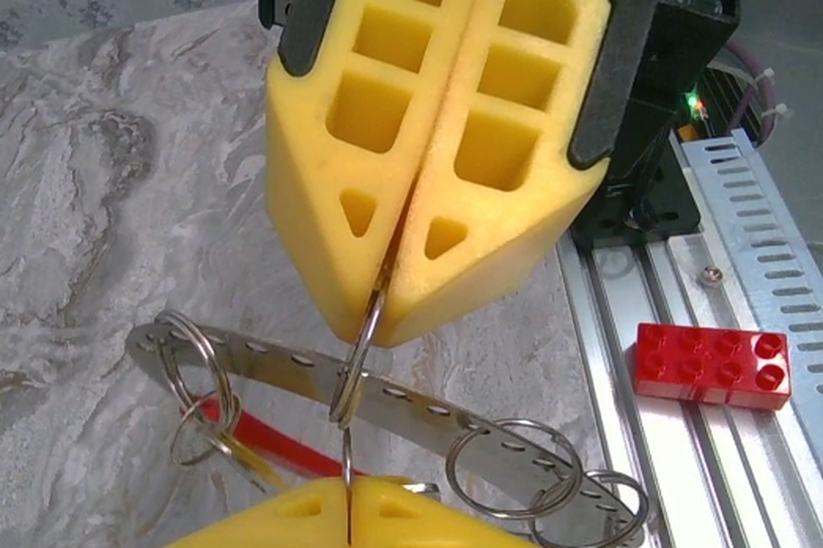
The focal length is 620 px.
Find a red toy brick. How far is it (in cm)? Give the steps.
Pixel: (710, 366)
Edge pixels: (710, 403), (715, 330)
Size in the image = sqrt((715 - 710)**2 + (403 - 330)**2) = 73 px
Actual size ~ 3.6 cm
Depth = focal length * actual size / size in the image = 620 * 3.6 / 73 = 30.6 cm
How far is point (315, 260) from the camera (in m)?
0.092
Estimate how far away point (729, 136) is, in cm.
39.2
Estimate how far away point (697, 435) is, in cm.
29.6
